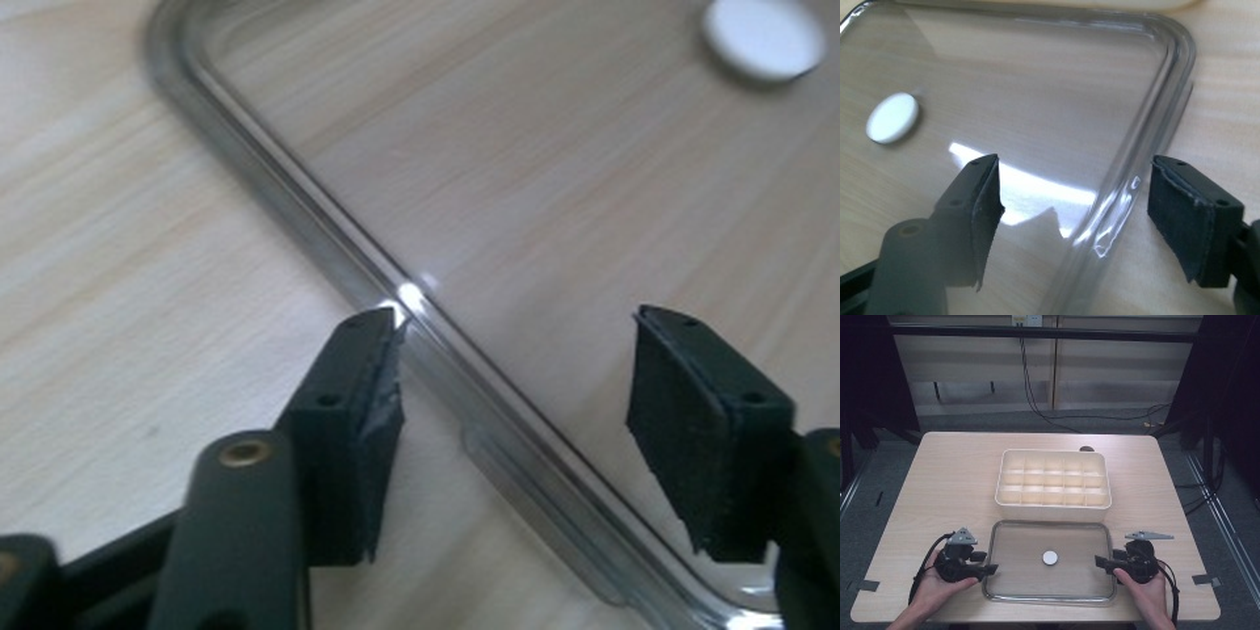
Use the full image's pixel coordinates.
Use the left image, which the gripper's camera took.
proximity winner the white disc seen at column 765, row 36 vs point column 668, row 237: Point column 668, row 237
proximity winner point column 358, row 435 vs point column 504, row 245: Point column 358, row 435
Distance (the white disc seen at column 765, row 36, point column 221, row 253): 176 millimetres
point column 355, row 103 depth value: 143 millimetres
